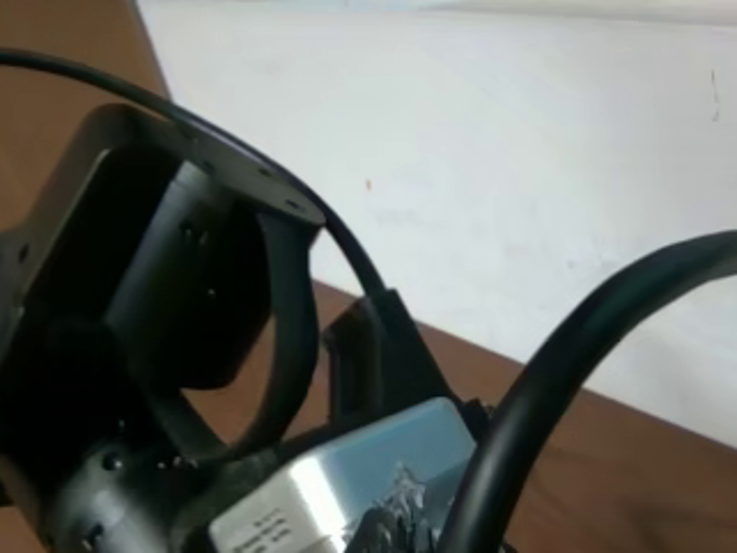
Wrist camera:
As for the point at [692, 113] and the point at [522, 180], the farther away is the point at [522, 180].
From the point at [692, 544] to the point at [692, 113] it is 32.0 cm.
By my estimate, the point at [458, 12] is 59.0 cm from the camera.
The estimated depth of the point at [692, 544] from the camera is 54.5 cm.
Relative to the camera, the point at [662, 8] sits at a depth of 47.1 cm.
In camera coordinates, the point at [182, 281] has a depth of 20.4 cm.
